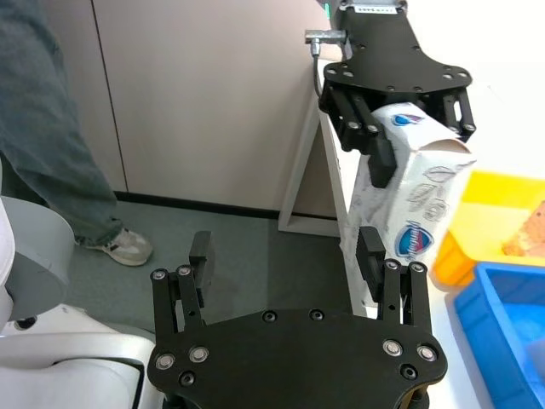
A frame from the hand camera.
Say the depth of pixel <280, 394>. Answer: 9.7 cm.
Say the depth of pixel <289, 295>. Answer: 129.3 cm.
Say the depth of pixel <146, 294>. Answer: 121.9 cm.
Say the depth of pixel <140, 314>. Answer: 116.2 cm.
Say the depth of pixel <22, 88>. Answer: 74.4 cm.
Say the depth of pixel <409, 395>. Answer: 10.0 cm.
